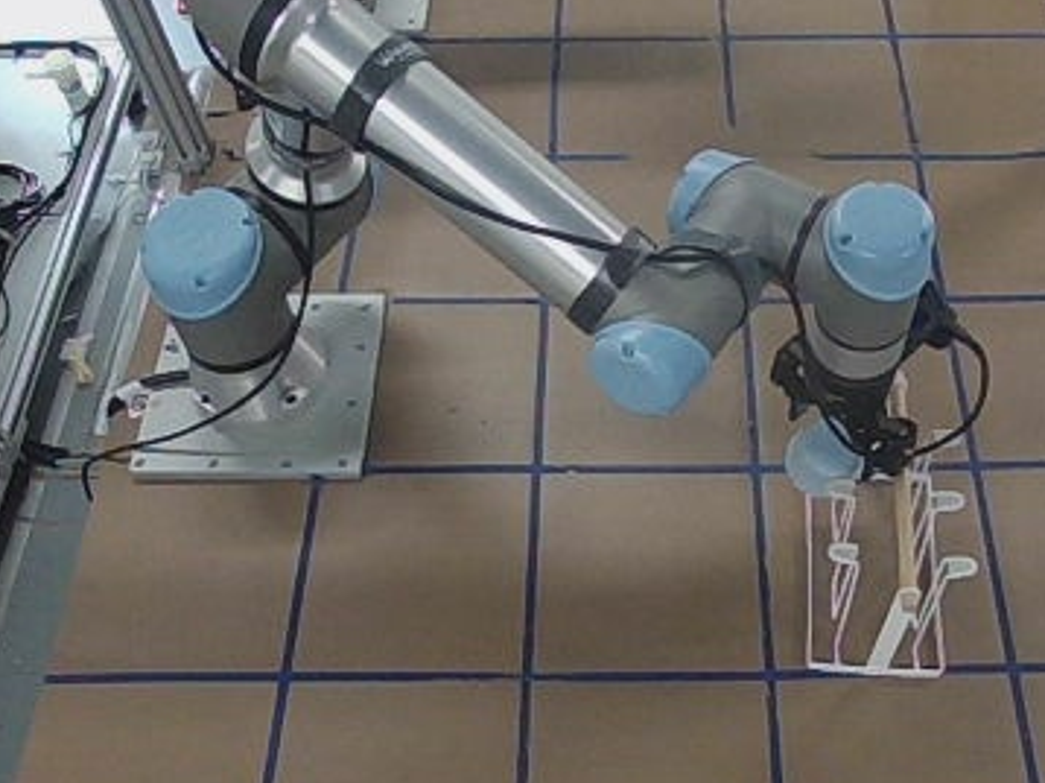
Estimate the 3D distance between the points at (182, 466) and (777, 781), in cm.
71.8
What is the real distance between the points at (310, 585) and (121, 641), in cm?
19.2
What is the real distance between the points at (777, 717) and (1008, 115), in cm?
91.9
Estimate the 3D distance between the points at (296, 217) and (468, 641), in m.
0.46
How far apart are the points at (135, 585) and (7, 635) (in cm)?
106.4
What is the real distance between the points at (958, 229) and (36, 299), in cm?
180.4
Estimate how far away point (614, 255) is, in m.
0.72
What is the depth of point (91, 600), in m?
1.10
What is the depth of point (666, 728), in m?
1.03
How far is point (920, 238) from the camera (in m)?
0.74
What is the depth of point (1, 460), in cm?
198.5
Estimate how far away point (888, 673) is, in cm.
105.7
